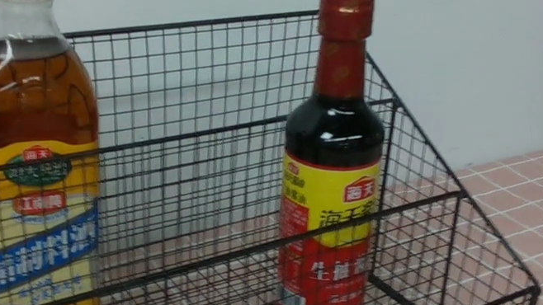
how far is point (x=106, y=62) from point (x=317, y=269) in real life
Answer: 26.2 cm
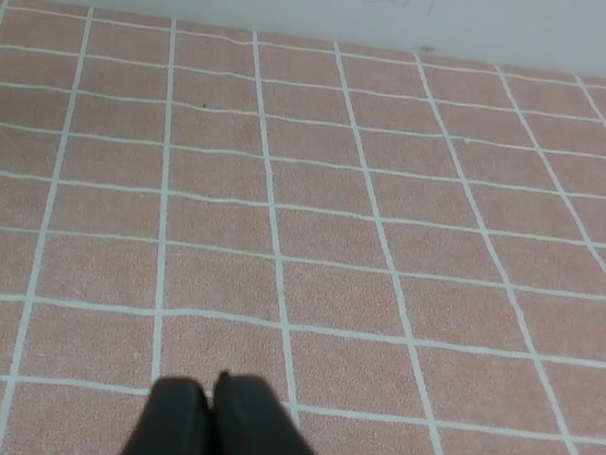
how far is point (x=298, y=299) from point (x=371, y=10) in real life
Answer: 26.2 cm
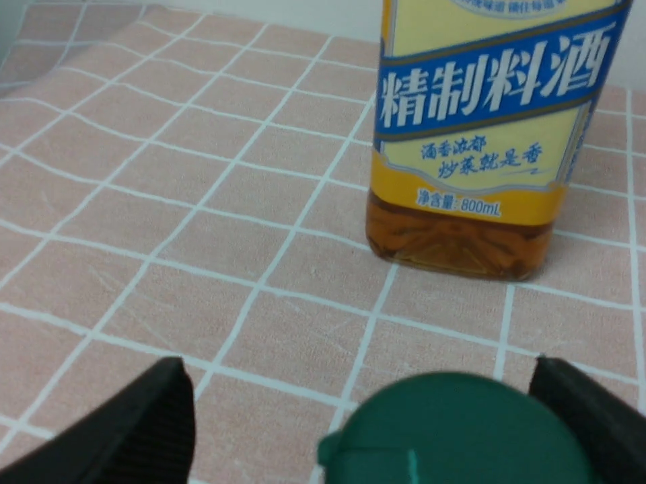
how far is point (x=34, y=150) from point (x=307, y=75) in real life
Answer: 16.1 cm
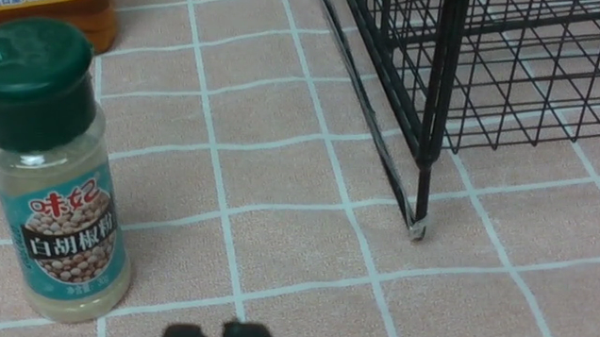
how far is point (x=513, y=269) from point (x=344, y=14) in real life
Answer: 17.6 cm
